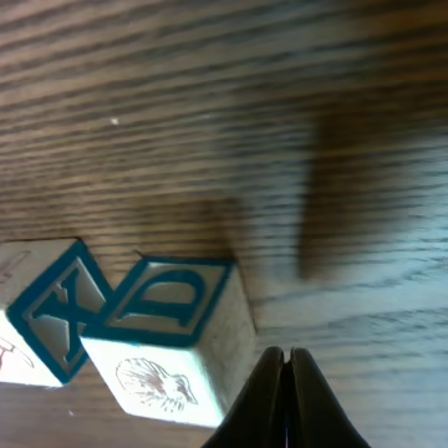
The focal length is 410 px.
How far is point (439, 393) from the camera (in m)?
0.121
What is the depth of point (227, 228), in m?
0.102
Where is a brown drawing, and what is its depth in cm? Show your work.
Location: (159, 390)
Edges: (117, 368), (195, 404)
Apparent span = √((195 − 117)² + (404 − 368)²) = 86 px
Actual span ≈ 2.0 cm
Depth = focal length × actual span ÷ apparent span = 410 × 2.0 ÷ 86 = 9.5 cm
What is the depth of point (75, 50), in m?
0.083
